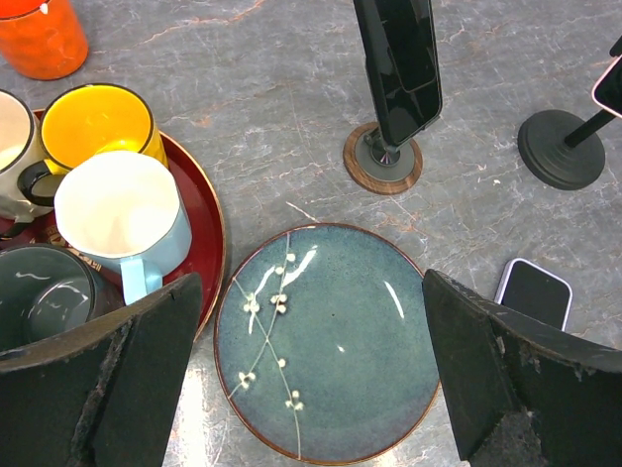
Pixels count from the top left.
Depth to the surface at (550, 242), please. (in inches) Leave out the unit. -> 17.5
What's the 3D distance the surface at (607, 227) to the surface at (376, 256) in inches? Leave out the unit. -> 12.1
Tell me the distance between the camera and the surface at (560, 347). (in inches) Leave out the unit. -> 3.0
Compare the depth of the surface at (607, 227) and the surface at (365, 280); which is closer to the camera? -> surface at (365, 280)
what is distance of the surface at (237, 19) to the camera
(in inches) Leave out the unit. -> 19.4
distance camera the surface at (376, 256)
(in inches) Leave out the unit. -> 15.3
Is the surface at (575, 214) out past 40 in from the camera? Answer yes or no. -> no
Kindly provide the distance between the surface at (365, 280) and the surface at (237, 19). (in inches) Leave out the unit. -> 14.5
